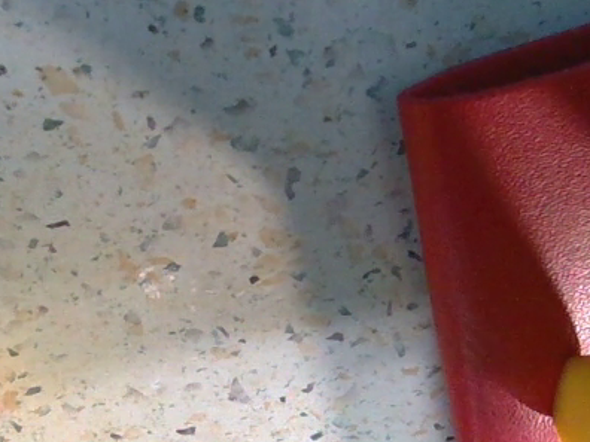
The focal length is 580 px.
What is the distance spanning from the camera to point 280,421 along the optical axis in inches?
4.16

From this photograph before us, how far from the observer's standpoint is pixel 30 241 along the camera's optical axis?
83mm

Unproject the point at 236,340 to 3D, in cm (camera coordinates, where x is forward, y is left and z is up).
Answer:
(9.6, 1.0, -1.9)

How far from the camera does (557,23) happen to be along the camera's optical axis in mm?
82

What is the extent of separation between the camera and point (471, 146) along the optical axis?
77mm

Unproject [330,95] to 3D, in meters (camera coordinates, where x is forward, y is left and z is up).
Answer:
(0.081, -0.005, 0.018)

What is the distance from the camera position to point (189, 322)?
0.09 metres

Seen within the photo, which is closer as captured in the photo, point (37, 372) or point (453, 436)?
point (37, 372)

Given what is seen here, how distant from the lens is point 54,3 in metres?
0.07

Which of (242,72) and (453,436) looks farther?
(453,436)

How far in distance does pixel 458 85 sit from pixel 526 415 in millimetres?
57

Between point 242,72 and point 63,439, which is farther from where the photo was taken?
point 63,439

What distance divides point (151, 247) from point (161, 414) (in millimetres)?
32

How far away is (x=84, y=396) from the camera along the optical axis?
0.316ft

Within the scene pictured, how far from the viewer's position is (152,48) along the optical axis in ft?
0.24

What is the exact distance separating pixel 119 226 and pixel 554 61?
66 mm

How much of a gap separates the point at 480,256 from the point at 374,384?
0.03 meters

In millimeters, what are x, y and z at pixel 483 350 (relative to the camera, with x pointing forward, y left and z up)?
(93, -29, -20)

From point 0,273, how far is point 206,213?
3.2 cm

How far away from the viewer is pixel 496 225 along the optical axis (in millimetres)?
82
